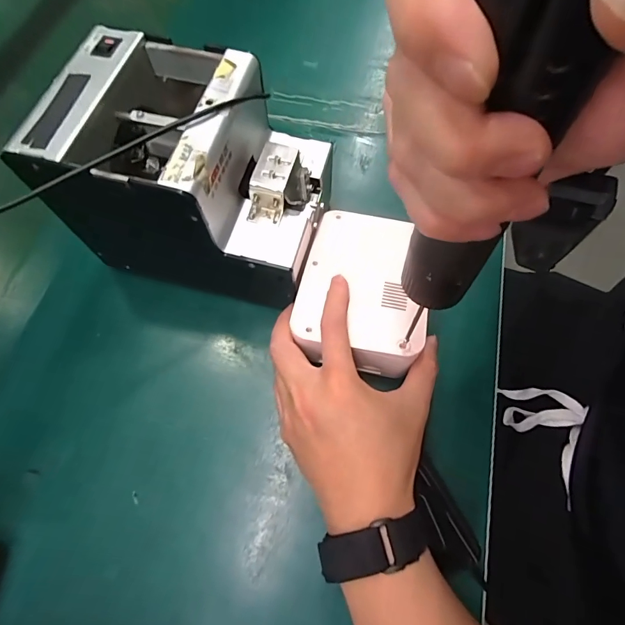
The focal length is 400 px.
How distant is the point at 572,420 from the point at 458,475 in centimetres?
15.3

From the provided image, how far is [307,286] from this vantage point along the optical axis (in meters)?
0.310

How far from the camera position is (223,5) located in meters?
0.602

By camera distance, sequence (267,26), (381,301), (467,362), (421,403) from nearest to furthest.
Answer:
(421,403)
(381,301)
(467,362)
(267,26)

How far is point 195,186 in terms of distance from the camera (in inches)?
9.24

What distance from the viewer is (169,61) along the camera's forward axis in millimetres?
289

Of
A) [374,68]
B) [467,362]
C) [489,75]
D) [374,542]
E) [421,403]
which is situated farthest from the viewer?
[374,68]

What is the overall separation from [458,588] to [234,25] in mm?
746

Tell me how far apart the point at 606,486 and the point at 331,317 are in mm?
280

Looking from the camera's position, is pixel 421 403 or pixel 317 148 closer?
pixel 421 403

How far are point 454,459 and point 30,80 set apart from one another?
64.9cm

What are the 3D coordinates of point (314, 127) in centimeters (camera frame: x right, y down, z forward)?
(0.3, -20.5, 43.7)

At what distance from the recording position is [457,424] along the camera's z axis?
1.037 feet

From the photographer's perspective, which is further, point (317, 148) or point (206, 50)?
point (317, 148)

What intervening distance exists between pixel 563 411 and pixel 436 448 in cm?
15.4

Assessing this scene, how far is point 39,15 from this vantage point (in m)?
0.561

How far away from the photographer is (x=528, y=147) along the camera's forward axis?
10.3 centimetres

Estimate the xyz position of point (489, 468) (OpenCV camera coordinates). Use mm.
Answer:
(131, 116, 294)

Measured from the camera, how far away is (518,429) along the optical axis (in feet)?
1.293

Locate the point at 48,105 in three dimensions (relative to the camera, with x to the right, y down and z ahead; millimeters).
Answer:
(-169, -133, 257)

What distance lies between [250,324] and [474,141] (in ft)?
0.918

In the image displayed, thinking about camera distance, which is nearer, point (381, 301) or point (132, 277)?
point (381, 301)

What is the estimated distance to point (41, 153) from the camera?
239 mm
